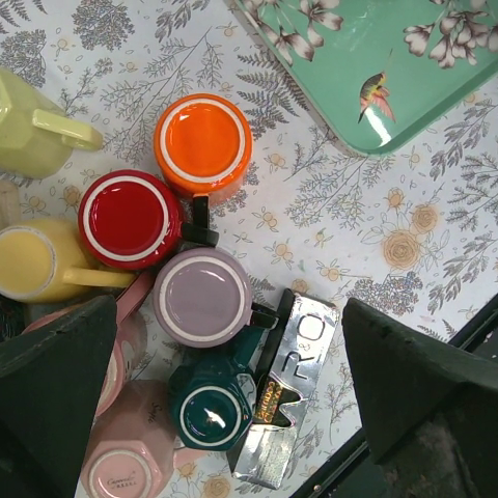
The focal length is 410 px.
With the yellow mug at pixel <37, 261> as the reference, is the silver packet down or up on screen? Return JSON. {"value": "down"}
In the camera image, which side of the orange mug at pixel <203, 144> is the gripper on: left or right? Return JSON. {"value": "right"}
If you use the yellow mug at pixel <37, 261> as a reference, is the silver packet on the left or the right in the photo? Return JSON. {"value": "right"}
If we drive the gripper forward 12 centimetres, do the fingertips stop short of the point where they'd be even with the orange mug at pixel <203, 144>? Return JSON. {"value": true}
